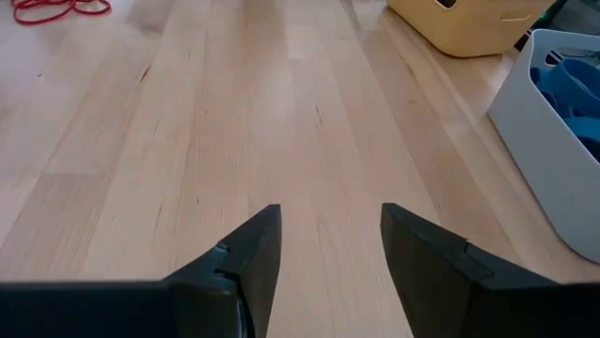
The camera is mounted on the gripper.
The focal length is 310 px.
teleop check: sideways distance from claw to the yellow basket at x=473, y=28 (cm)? Should be 19.3 cm right.
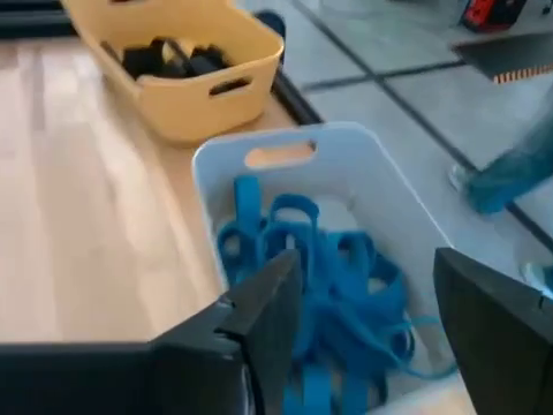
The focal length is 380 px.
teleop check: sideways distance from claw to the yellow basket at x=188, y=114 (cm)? Should be 13.5 cm left.
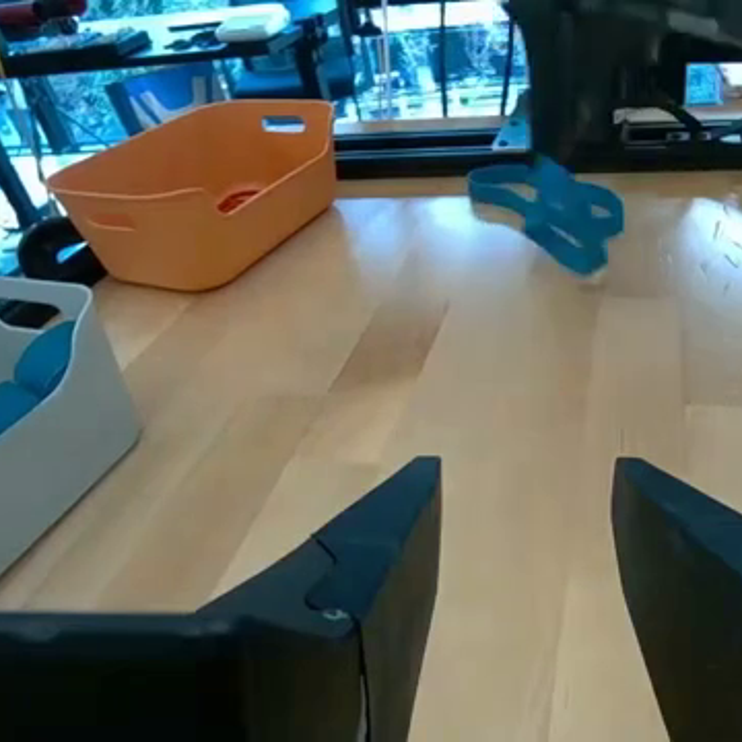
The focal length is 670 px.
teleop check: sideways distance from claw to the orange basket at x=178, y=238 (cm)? Should be 20.1 cm left.
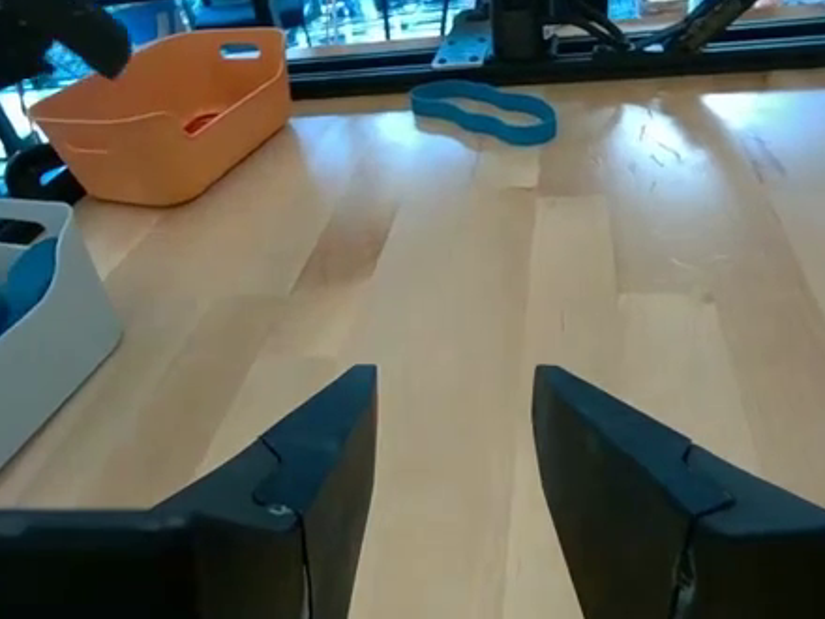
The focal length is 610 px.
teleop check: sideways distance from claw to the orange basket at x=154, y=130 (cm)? Should be 18.6 cm left.
